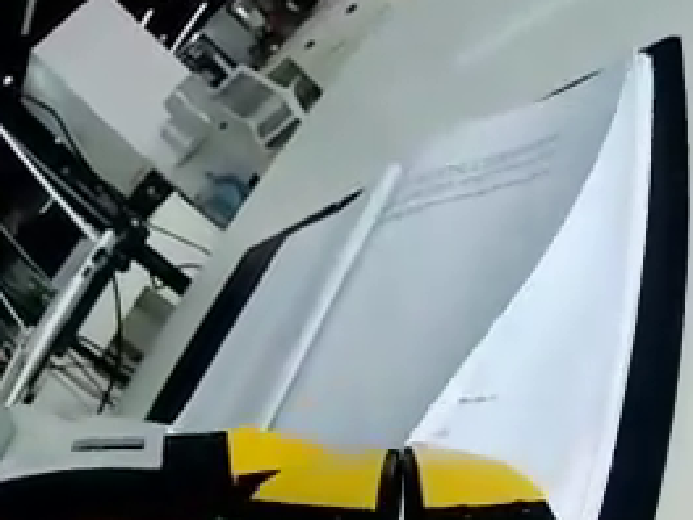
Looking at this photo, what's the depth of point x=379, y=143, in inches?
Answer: about 20 inches
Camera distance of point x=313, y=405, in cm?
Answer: about 26 centimetres
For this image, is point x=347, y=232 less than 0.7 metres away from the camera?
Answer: yes
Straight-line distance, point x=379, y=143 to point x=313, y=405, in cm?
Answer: about 30 centimetres
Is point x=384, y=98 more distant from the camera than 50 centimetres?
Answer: yes
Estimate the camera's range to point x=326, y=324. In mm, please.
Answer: about 303 millimetres
